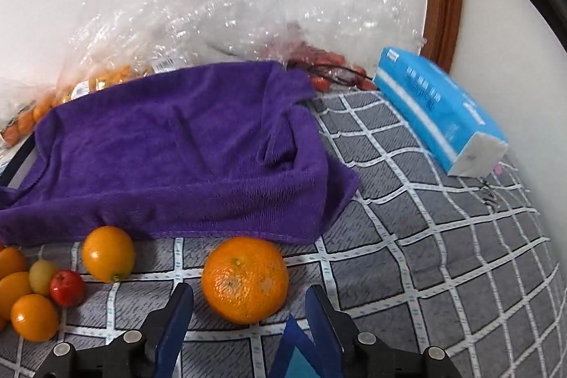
**Question:** Is a rightward move in the image the correct choice for getting from the large orange near (245, 280) to the small red fruit near (66, 288)?
**Answer:** no

**Question:** Which side should I shove the grey checked cloth near (426, 266) from, right or left, so it slides out of the frame across the more distant side edge?
**Answer:** right

**Question:** Dragging the grey checked cloth near (426, 266) to the left in the image: toward the centre or away from the centre?
**Answer:** toward the centre

**Question:** Trimming the picture strip by strip from its bottom, does the small red fruit near (66, 288) survive longer than the blue tissue pack?
**Answer:** no

**Question:** From this camera angle, which side of the small red fruit near (66, 288) should you search to find the large orange near (245, 280): left or right?
**Answer:** right

